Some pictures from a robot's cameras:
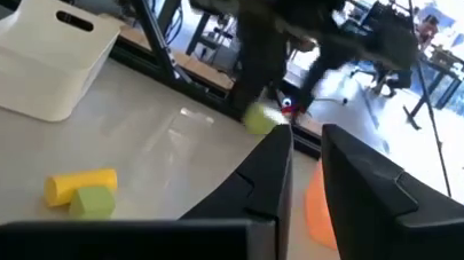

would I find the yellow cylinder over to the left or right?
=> left
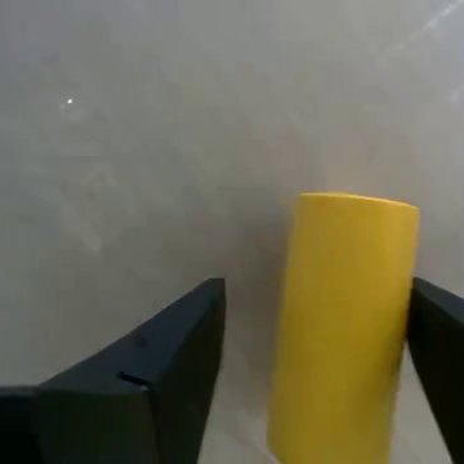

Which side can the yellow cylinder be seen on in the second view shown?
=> right
